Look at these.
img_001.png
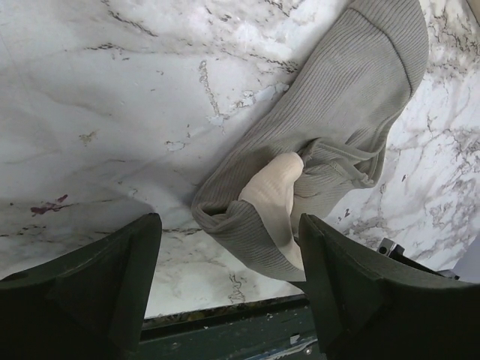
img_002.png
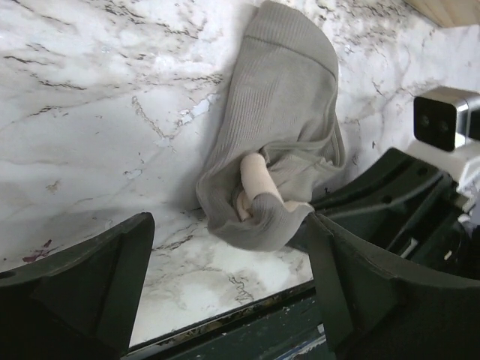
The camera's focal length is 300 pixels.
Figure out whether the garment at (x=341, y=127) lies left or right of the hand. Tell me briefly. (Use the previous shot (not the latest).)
right
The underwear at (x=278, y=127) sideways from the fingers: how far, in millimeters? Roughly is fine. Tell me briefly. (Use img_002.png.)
Best guess: 30 millimeters right.
